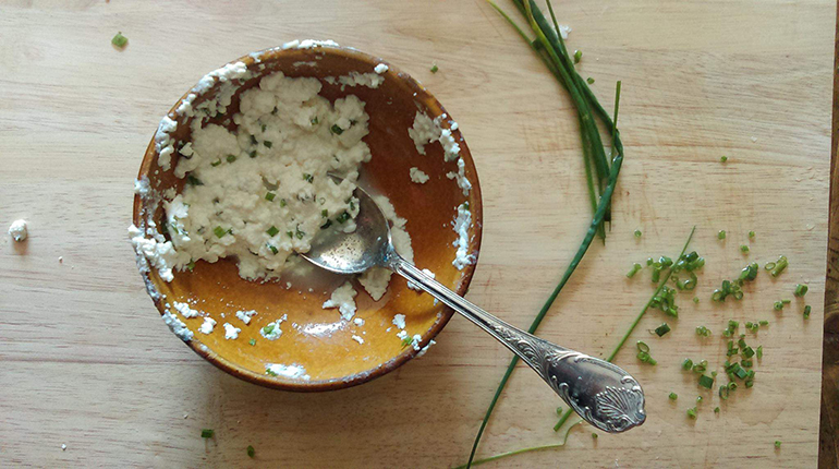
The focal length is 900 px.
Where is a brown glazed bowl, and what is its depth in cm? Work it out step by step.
Location: (304, 304)
Opposite edges: (248, 380), (425, 92)
Span in pixels = √((425 - 248)² + (380 - 92)²) = 338 px
Actual span ≈ 12.9 cm
Distance = focal length · actual span / span in pixels = 900 · 12.9 / 338 = 34.3 cm
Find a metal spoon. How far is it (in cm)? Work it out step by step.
Location: (543, 357)
Opposite edges: (320, 232), (644, 419)
Span in pixels = √((644 - 320)² + (419 - 232)²) = 374 px
Actual span ≈ 12.8 cm
Distance = focal length · actual span / span in pixels = 900 · 12.8 / 374 = 30.8 cm
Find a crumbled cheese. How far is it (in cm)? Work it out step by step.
Location: (269, 170)
Opposite edges: (169, 268), (354, 96)
Span in pixels = √((354 - 169)² + (268 - 96)²) = 253 px
Actual span ≈ 9.7 cm
Distance = focal length · actual span / span in pixels = 900 · 9.7 / 253 = 34.5 cm
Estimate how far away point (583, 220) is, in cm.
36.5
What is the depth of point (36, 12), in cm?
35.4
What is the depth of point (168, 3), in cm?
35.6
